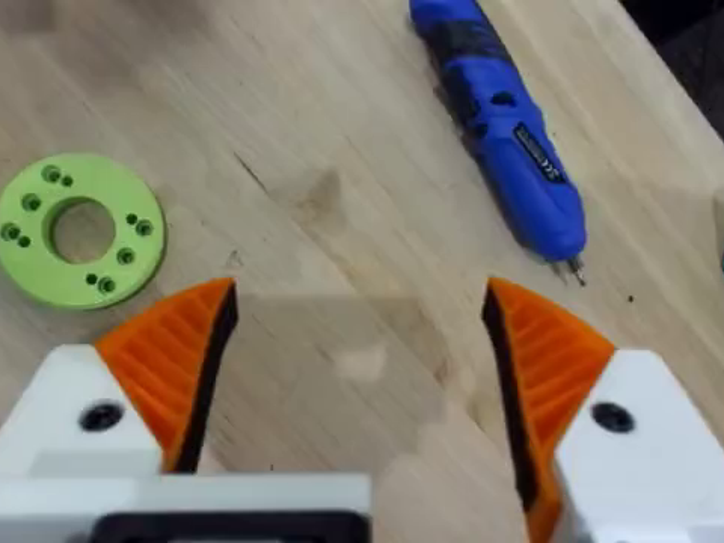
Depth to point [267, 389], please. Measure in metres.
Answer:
0.339 metres
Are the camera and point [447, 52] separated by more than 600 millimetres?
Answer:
no
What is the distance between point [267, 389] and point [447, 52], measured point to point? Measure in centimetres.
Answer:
24.0 centimetres
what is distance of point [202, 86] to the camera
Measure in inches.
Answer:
13.2 inches
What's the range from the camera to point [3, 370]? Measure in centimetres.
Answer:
29.9 centimetres
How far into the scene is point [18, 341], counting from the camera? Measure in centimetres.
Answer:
30.2 centimetres
